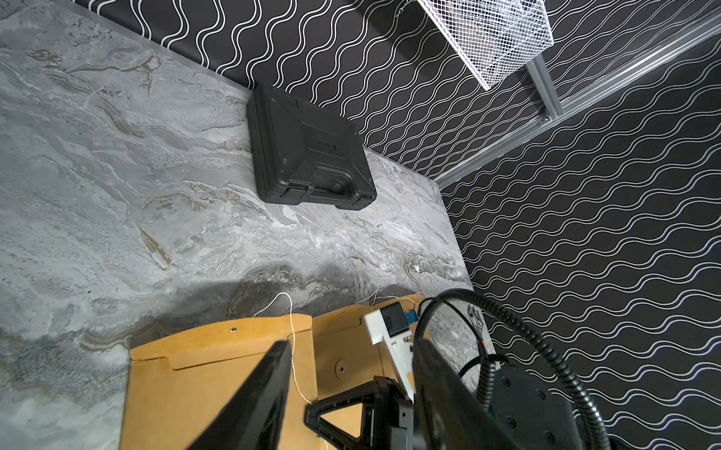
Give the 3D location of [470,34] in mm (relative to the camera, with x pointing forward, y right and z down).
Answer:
(348, 160, -231)

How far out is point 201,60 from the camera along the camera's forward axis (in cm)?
44.4

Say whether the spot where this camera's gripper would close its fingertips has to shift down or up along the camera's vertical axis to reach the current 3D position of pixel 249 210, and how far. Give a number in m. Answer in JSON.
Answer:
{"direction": "up", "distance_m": 0.055}

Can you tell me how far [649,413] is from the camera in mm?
534

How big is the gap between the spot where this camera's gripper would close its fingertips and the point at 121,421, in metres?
0.263

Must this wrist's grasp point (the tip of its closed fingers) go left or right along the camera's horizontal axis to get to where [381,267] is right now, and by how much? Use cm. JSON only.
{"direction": "right", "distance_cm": 5.6}

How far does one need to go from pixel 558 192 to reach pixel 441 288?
430 millimetres

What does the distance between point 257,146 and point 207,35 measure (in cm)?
19.8

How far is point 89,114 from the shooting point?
0.940ft

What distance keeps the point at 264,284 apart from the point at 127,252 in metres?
0.151

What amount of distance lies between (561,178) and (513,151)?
0.164 m

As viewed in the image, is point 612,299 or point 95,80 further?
point 612,299

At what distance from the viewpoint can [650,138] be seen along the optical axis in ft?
1.986

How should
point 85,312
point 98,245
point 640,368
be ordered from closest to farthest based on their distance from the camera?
1. point 85,312
2. point 98,245
3. point 640,368

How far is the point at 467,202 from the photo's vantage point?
91.6cm

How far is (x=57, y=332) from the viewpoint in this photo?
21.2cm

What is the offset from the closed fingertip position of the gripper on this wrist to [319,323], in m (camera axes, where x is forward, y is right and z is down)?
(0.268, -0.052, 0.098)

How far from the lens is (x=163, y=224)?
294 millimetres

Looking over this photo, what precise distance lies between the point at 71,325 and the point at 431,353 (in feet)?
1.005

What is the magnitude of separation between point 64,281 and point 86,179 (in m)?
0.100

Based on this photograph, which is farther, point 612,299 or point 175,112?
point 612,299

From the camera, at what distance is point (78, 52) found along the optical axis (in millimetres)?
303

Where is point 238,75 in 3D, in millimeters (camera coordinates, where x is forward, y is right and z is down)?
(478, -221, -245)

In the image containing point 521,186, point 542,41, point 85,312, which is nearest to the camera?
point 85,312

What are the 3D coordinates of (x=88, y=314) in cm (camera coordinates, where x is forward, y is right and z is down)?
(22.7, -24.1, 8.6)

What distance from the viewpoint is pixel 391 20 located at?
453 mm

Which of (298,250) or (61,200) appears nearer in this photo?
(61,200)
